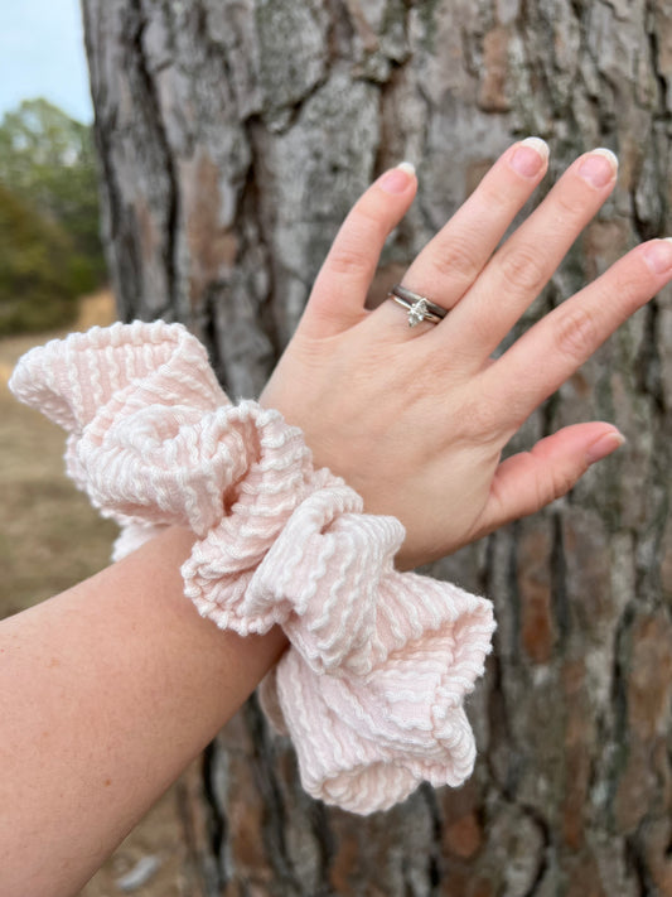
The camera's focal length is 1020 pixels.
Input: i need the depth for the textured fabric scrunchie near [275, 559]
Output: 263mm
Input: Camera-to-diamond ring near [416, 305] range?
Output: 322mm
Input: Along the viewing direction, how far away is the point at [149, 247]?
Output: 430mm
Input: distance camera the point at [556, 105]
Output: 373mm
